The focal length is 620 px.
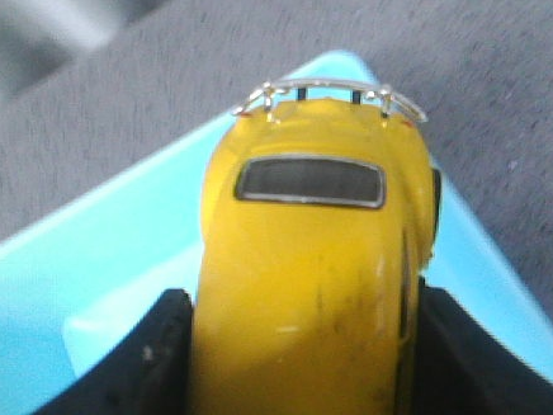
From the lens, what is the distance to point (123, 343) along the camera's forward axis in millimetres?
92

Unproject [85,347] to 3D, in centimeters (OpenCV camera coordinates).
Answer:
(-11.3, 8.3, 38.1)

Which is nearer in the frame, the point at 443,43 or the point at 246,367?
the point at 246,367

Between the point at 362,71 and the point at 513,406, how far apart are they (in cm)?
22.6

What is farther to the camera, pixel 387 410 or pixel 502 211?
pixel 502 211

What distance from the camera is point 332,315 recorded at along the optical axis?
0.10 metres

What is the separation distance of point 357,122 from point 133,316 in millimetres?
292

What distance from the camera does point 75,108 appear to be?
0.44 m

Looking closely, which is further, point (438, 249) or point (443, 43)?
point (443, 43)

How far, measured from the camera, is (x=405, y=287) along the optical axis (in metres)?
0.10

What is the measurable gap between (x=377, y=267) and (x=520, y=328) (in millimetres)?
186

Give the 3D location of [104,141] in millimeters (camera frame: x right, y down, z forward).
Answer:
(-115, -44, 423)

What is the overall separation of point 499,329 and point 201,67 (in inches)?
9.83

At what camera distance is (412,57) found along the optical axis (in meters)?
0.39

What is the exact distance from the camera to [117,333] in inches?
14.90

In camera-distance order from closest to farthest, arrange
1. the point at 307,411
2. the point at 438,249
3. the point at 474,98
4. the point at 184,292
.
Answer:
the point at 307,411
the point at 184,292
the point at 438,249
the point at 474,98

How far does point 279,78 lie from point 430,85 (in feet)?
0.32

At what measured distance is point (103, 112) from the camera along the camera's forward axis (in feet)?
1.41

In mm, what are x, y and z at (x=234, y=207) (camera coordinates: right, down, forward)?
(-7, 0, 104)

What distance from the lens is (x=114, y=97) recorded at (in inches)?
17.00

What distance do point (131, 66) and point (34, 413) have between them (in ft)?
1.28

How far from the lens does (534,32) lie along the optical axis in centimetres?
37.0

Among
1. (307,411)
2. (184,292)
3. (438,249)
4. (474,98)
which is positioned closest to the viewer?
(307,411)
